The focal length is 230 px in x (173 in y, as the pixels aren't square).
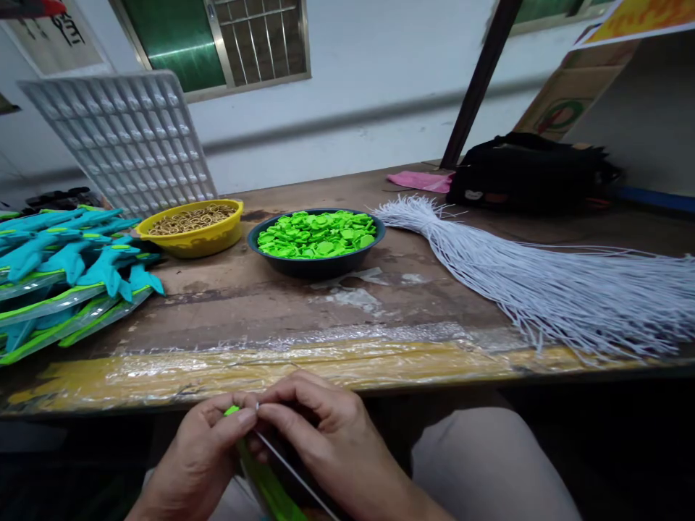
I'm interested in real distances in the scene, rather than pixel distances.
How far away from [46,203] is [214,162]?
1524mm

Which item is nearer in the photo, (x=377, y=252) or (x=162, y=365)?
(x=162, y=365)

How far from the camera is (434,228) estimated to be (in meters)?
0.601

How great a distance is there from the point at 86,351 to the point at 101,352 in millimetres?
36

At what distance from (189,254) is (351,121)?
2.191 meters

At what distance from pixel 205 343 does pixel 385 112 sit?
259.2cm

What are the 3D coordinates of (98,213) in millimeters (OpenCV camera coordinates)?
(-675, -177, 440)

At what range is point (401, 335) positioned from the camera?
378 millimetres

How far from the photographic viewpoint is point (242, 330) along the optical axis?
35.0 centimetres

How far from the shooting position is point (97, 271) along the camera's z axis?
12.55 inches

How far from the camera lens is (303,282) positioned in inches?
18.41

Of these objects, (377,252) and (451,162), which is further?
(451,162)

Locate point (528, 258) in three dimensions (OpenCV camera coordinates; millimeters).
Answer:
(294, -5, 524)

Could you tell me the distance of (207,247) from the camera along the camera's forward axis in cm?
51.3

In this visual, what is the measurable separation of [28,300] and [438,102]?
3.062 meters

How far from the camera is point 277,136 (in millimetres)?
1820

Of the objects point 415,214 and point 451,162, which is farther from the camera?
point 451,162

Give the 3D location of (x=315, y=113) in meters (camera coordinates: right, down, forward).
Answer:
(-0.253, -1.567, 1.818)

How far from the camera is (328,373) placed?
30.6 cm

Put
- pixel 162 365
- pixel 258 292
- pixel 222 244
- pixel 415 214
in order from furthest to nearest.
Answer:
pixel 415 214
pixel 222 244
pixel 258 292
pixel 162 365

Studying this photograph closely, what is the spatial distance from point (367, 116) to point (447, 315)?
237.3 cm

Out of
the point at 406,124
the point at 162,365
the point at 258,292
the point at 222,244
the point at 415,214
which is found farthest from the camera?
the point at 406,124

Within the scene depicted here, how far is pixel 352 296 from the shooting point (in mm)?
442
